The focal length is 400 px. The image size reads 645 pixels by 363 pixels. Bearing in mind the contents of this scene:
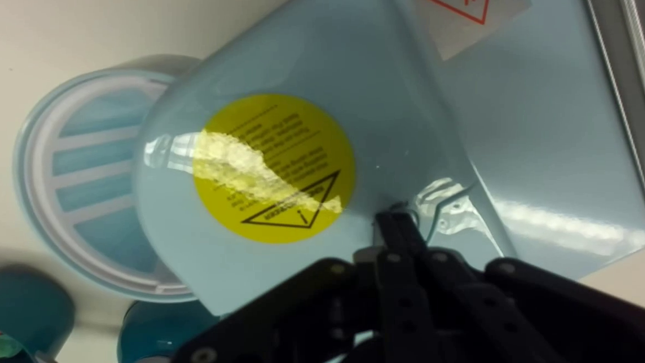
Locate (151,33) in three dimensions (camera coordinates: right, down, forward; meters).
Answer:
(-0.137, -0.119, 0.325)

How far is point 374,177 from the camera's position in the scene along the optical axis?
163 millimetres

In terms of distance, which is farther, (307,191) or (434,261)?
(307,191)

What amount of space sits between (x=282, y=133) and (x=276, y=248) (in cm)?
5.3

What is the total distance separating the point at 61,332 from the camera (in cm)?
40.9

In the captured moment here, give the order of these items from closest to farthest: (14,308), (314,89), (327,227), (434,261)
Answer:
1. (434,261)
2. (314,89)
3. (327,227)
4. (14,308)

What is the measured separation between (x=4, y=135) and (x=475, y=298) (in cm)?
41.5

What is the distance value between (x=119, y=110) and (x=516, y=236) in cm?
18.9

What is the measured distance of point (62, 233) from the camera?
0.192 metres

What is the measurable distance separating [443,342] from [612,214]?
0.137 metres

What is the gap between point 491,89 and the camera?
156 millimetres

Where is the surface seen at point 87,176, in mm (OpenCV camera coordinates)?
(-114, -2, 195)

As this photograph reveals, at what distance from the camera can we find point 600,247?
7.42 inches

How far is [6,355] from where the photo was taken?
1.334 ft

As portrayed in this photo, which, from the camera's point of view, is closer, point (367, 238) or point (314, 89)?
point (314, 89)

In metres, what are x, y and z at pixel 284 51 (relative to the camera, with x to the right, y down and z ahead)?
(-0.013, -0.045, 0.142)

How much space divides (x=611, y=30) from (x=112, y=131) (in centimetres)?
21.2

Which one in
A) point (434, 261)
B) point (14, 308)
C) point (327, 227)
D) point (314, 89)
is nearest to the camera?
point (434, 261)

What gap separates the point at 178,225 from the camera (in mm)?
172

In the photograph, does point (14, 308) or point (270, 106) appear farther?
point (14, 308)

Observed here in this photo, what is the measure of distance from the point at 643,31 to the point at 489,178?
0.249ft

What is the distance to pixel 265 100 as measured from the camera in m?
0.149

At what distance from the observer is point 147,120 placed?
0.513 feet
